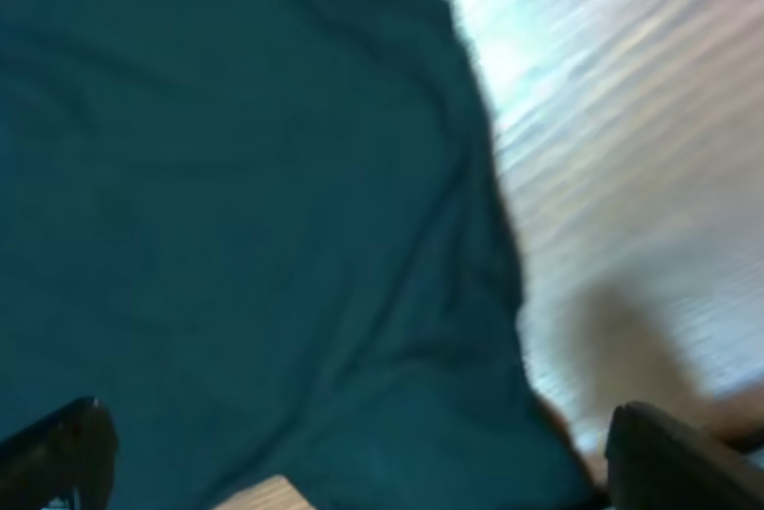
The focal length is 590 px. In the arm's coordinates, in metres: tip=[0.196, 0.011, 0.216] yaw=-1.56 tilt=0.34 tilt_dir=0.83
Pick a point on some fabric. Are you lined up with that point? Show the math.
Fabric: at (140, 191)
Where the gripper would land: (469, 198)
Error right in the picture ≈ -0.201 m
Error up in the picture ≈ -0.007 m
Picture right, in the arm's axes = (cos(yaw), sin(yaw)) = (cos(-1.56), sin(-1.56)) = (0.011, -1.000)
Picture up, in the arm's axes = (-sin(yaw), cos(yaw)) = (1.000, 0.011)
Move = error right · picture right + error up · picture up = -0.201 · (0.011, -1.000) + (-0.007) · (1.000, 0.011) = (-0.009, 0.201) m
Target = tip + move = (0.196, 0.011) + (-0.009, 0.201) = (0.187, 0.212) m
Distance to move = √((-0.009)² + 0.201²) = 0.201 m
Lined up (within 0.02 m)? 0.201 ≥ 0.02, so no
